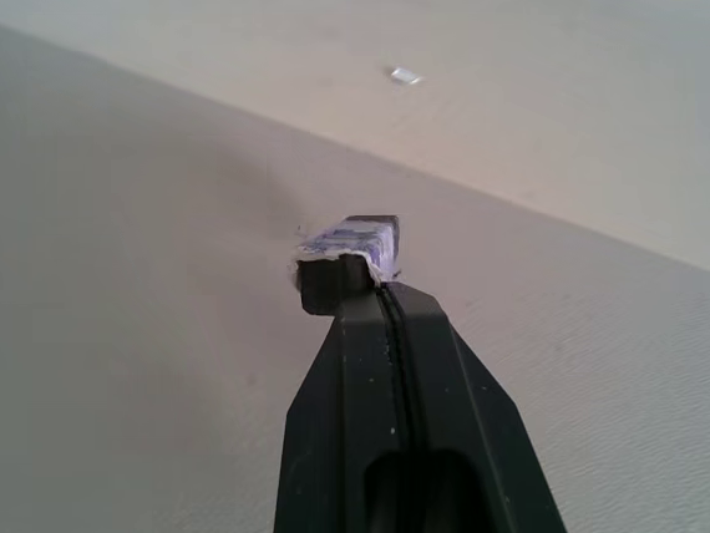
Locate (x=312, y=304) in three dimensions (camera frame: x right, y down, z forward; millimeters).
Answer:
(-9, 8, 101)

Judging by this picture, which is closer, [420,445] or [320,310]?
[420,445]

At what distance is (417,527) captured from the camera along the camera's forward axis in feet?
0.202

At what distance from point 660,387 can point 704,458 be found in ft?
0.067

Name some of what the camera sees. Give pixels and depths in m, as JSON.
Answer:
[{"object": "small grey stub", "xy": [350, 243], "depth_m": 0.104}]

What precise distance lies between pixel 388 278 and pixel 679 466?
0.321ft

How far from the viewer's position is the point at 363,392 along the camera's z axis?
61 mm

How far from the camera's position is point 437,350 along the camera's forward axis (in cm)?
6.9

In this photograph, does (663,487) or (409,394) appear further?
(663,487)

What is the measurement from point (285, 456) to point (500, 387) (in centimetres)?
3.0

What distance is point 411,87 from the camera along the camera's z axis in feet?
0.831

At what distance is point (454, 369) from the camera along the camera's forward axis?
0.220 feet

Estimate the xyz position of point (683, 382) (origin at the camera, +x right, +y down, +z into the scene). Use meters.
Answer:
(0.097, 0.034, 0.146)

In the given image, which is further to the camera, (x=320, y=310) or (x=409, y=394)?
(x=320, y=310)

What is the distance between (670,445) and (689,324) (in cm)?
4.6

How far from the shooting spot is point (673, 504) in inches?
4.84

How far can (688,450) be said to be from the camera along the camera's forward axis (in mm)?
133

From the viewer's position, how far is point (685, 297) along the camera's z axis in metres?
0.168
